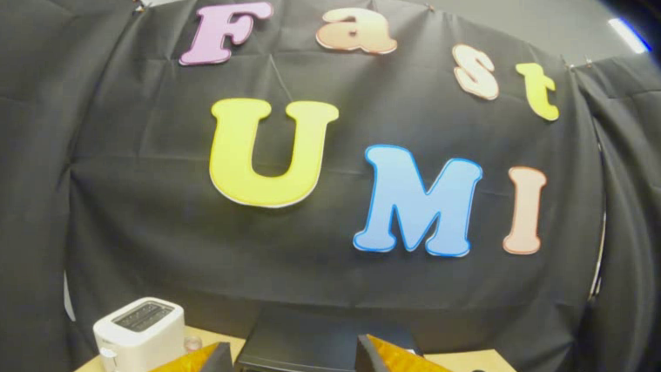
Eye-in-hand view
Question: Give me the depth of the point at (458, 361).
A) 644 millimeters
B) 1049 millimeters
Answer: A

Question: The white toaster near (139, 337) — depth?
A) 367 millimeters
B) 625 millimeters
Answer: A

Question: Estimate how far from the lens the point at (382, 368) is.
A) 96 millimeters
B) 63 millimeters
Answer: A

Question: From this vantage point, how far off is the point at (130, 195)?
A) 688 millimeters
B) 1228 millimeters
Answer: A

Question: From the camera, how far is the point at (180, 266)?
A) 76 millimeters
B) 159 millimeters
C) 693 millimeters
D) 332 millimeters
Answer: C

Question: What's the distance to the point at (489, 228) from the camera position?
A) 453 millimeters
B) 268 millimeters
C) 159 millimeters
D) 765 millimeters
Answer: D

Question: What's the camera depth reading for the point at (374, 295)?
A) 1460 millimeters
B) 2952 millimeters
C) 722 millimeters
Answer: C

Question: Could you estimate how far the point at (270, 69) is from the camera?
A) 781 millimeters
B) 1526 millimeters
C) 400 millimeters
Answer: A

